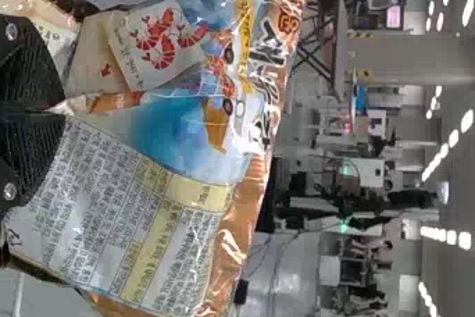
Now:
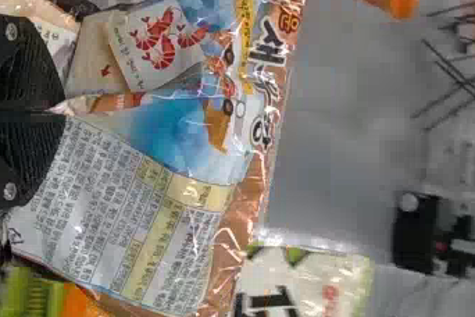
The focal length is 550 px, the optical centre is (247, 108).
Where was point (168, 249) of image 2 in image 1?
moved
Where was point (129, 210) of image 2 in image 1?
moved
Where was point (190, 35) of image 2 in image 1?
moved
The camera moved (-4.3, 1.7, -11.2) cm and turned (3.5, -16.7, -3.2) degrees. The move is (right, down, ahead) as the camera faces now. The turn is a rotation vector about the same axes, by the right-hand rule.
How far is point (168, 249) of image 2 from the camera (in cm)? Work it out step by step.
In image 1: it moved, so can't triangulate
Estimated depth ≈ 18.0 cm
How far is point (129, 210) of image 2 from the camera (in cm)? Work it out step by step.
In image 1: it moved, so can't triangulate
Estimated depth ≈ 17.5 cm
